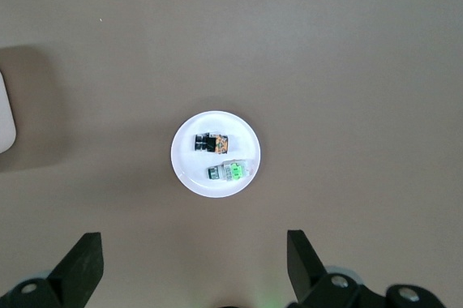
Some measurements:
What distance is the small white plate @ (188, 164) from the camera at, in cm? Answer in JSON. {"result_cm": 66.3}
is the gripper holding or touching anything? no, nothing
I'm curious how wide the small white plate @ (188, 164) is. Give it in cm. Answer in JSON. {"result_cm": 18.7}
How much distance separates the camera from the green-and-white switch @ (229, 170), in cm? Answer in JSON. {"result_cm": 64.6}
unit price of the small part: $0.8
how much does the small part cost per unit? $0.8
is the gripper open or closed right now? it's open
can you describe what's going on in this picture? a round white plate sits on a plain greyish-brown surface with two small items on it, one black and copper-orange, the other whitish with a bright green patch. two dark gripper fingers reach in from the bottom corners. part of a white object shows at the left edge.
